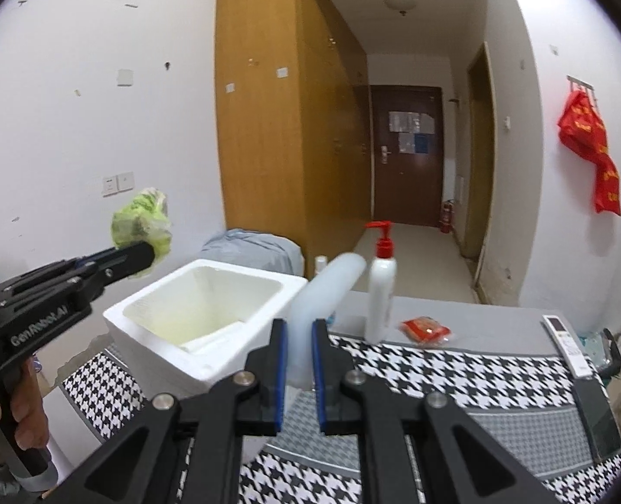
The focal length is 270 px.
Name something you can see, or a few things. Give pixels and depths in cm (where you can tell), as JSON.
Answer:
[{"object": "white roll", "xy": [326, 292]}, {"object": "empty foam box", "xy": [206, 309], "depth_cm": 34.8}]

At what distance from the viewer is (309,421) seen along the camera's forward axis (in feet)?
0.936

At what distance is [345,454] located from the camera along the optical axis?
236 millimetres

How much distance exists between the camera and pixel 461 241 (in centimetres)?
274.8

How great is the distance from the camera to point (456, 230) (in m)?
3.020

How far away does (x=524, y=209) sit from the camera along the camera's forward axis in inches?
43.45

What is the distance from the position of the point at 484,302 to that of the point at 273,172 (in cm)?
174.0

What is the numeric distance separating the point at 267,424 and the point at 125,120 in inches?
54.52

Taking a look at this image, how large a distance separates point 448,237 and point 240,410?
3682mm

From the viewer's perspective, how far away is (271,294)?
0.304 metres

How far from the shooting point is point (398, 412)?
62 mm

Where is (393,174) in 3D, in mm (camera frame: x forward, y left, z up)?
(3622, -1218, 1121)

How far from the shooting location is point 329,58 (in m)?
1.658

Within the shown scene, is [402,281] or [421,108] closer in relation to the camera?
[402,281]

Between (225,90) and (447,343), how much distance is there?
1.735m

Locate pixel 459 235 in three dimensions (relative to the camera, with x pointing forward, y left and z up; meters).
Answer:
(2.853, -1.797, 0.201)

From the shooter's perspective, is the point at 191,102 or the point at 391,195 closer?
the point at 191,102

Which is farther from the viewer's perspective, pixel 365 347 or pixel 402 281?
pixel 402 281
